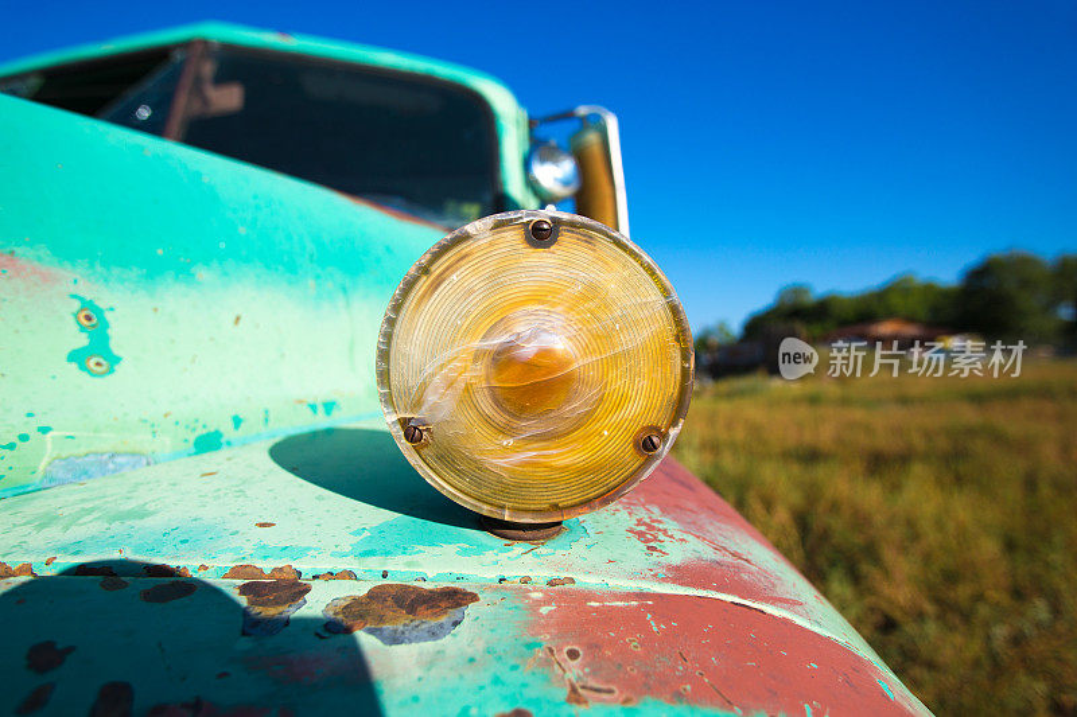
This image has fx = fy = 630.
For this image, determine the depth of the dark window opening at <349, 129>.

112.3 centimeters from the camera.

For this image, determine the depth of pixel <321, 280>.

82.9 centimeters from the camera.

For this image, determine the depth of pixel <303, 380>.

80.3 centimeters from the camera.

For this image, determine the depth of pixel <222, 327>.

72.6 centimeters from the camera.

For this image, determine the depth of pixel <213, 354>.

71.4 centimeters from the camera.

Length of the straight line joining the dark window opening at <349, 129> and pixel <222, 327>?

54.3 centimeters

